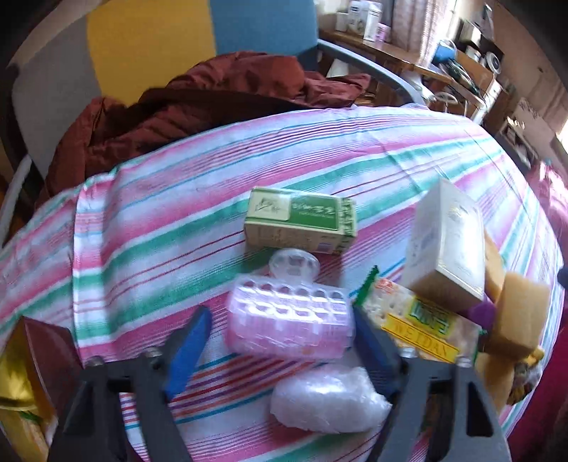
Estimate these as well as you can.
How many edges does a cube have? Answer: A cube has twelve edges.
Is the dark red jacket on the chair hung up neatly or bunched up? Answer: Bunched up
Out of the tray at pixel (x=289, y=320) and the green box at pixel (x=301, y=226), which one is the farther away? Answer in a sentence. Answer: I think the green box.
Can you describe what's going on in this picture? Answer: A gripper with two dark fingers reaches over a table with a striped cloth, where small boxes, packets and other items are gathered.
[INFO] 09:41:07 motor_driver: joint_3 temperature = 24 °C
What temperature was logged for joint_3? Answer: 24 °C
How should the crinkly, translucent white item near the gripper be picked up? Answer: Grip it gently, since it looks thin and could be crushed.
